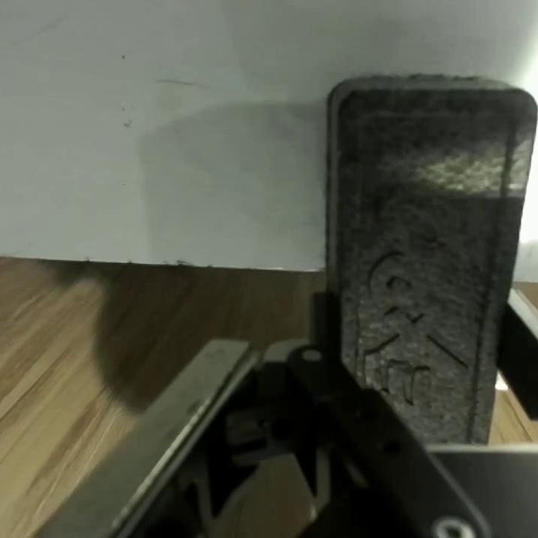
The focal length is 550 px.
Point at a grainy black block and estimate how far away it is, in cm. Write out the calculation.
Pixel: (429, 133)
Edge pixels: (328, 255), (513, 263)
Apparent span = √((513 − 328)² + (263 − 255)²) = 185 px
Real span ≈ 5.2 cm
Distance from the camera = focal length × real span ÷ apparent span = 550 × 5.2 ÷ 185 = 15.5 cm
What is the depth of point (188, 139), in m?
0.20
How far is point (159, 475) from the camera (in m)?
0.09
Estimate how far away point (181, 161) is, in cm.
20.5
